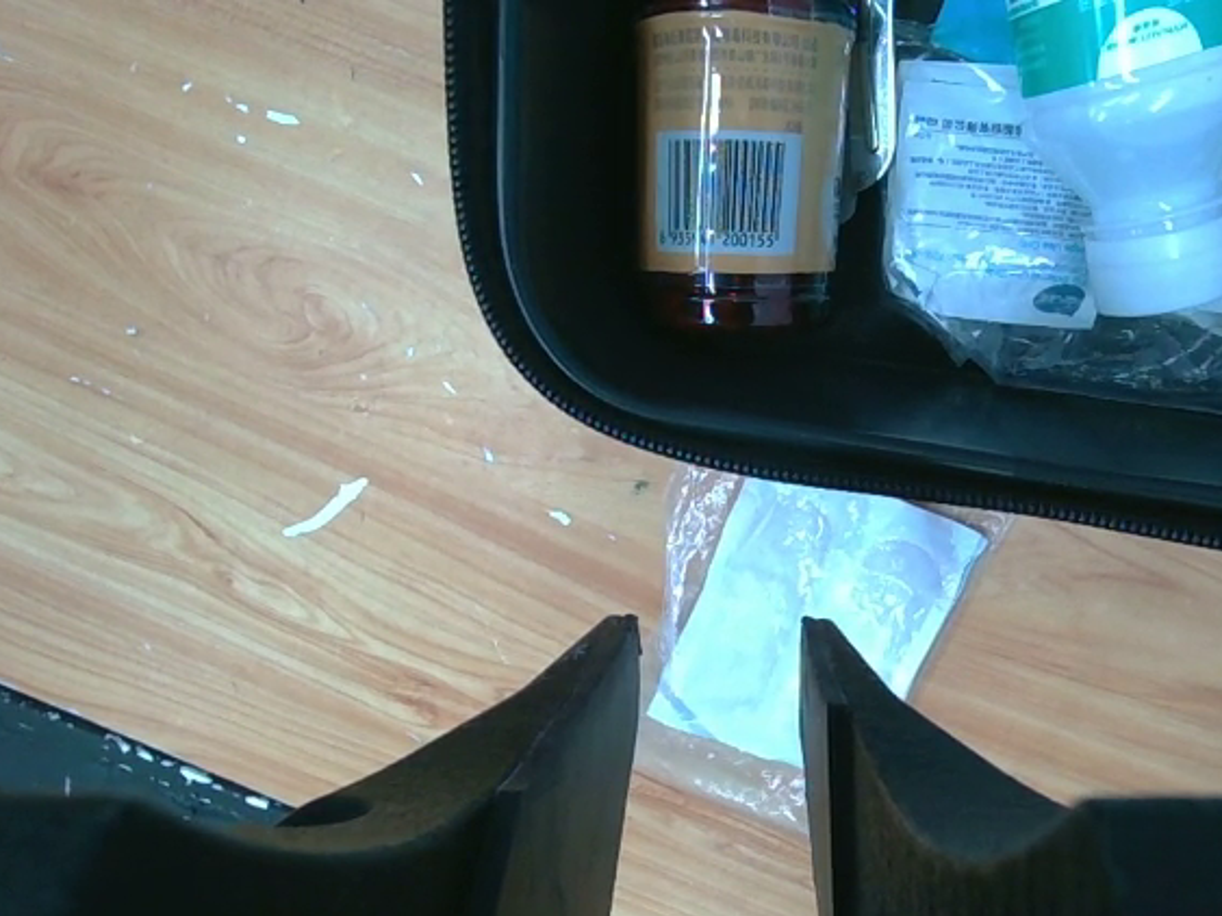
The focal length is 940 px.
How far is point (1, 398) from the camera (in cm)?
27.6
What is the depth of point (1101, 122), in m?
0.166
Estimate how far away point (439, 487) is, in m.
0.266
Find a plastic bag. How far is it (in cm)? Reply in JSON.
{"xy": [784, 552], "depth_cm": 25.3}
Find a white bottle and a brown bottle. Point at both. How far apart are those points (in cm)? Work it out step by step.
White bottle: pixel (1149, 77), depth ≈ 15.9 cm
Brown bottle: pixel (745, 59), depth ≈ 17.3 cm
Difference across the image ≈ 7.0 cm
Depth difference = 17.3 - 15.9 = 1.4 cm
Straight-line distance = sqrt(difference across the image^2 + depth difference^2) = sqrt(7.0^2 + 1.4^2) = 7.1 cm
